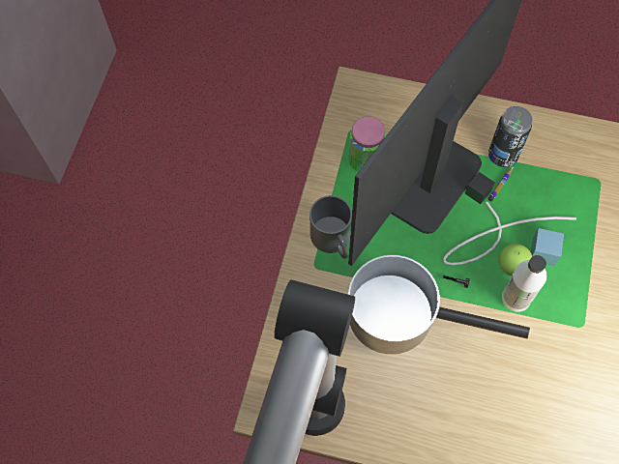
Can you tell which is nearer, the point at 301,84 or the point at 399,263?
the point at 399,263

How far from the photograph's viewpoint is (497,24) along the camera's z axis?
1.523 meters

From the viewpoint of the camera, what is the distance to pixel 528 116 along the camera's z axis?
1.652 metres

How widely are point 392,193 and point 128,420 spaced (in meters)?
1.235

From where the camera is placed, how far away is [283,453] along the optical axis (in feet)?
3.435

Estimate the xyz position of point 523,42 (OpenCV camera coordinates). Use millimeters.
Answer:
(748, -664, 2913)

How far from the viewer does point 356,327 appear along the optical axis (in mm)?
1565

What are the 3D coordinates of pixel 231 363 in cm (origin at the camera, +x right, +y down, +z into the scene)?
(-22.8, 38.7, 244.6)

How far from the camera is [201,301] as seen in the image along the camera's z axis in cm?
252.9

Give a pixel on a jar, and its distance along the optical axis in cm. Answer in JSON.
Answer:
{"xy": [365, 140], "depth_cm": 166.4}

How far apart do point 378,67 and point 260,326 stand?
39.74 inches

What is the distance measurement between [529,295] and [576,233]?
0.236 meters

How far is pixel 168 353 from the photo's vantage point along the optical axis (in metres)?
2.462

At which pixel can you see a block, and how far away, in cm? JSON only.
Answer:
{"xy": [547, 246], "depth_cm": 163.9}

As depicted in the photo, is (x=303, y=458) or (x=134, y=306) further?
(x=134, y=306)

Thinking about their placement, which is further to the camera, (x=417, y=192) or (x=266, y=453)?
(x=417, y=192)

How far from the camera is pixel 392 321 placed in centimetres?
162.8

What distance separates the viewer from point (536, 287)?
59.84 inches

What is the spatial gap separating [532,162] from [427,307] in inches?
16.04
